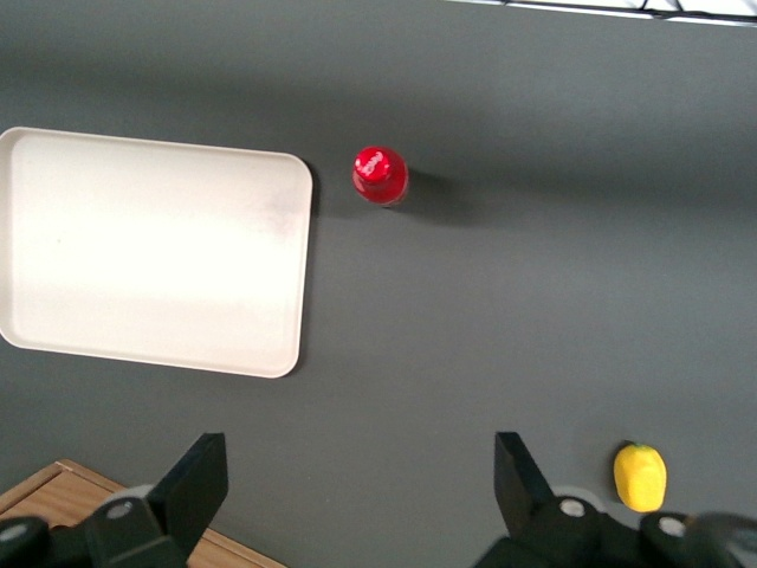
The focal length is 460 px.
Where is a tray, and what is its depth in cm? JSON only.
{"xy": [148, 251], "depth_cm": 55.0}
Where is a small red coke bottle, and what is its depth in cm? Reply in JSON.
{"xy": [380, 170], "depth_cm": 35.0}
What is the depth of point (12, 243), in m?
0.555
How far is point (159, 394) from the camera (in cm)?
57.2
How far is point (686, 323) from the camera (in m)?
0.534
